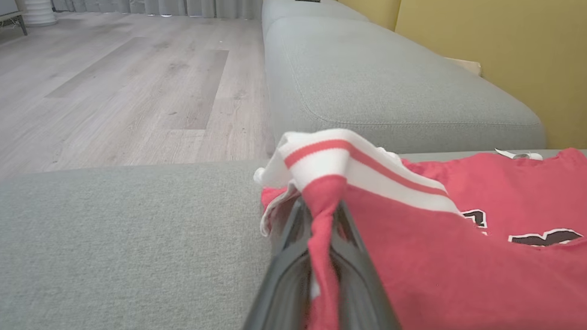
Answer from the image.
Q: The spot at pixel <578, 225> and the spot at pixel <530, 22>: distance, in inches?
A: 27.3
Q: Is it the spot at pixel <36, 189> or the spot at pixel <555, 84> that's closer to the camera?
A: spot at pixel <36, 189>
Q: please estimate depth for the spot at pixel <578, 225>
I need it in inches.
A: 9.3
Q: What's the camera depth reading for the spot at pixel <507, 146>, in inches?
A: 22.2
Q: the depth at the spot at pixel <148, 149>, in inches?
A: 40.5
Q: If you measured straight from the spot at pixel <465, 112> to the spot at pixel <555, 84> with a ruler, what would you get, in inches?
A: 10.7
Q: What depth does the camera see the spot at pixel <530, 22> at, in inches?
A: 26.9
